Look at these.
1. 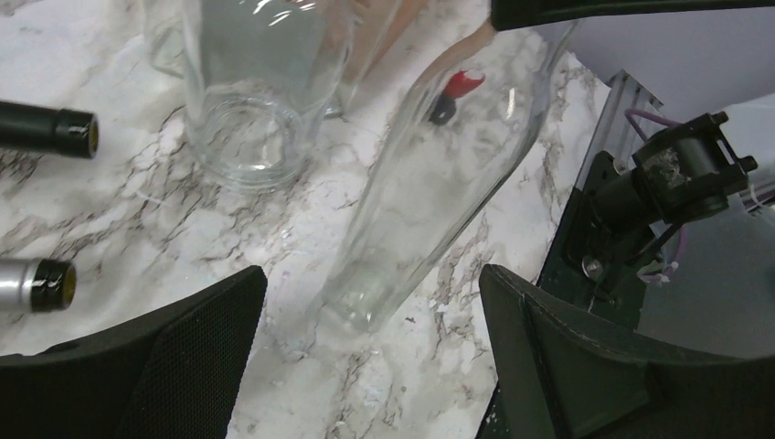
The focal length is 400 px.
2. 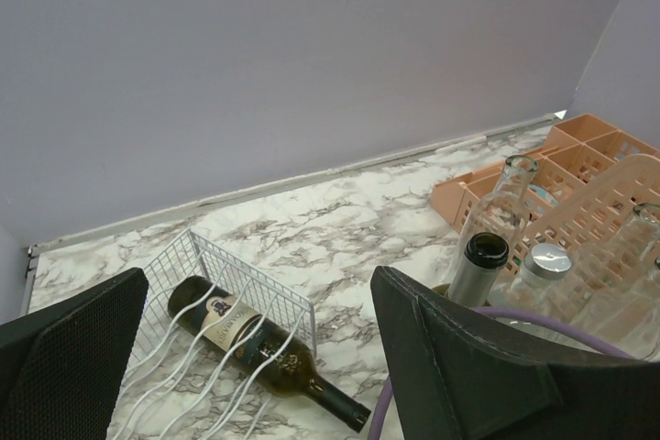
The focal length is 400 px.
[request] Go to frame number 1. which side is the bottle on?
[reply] left
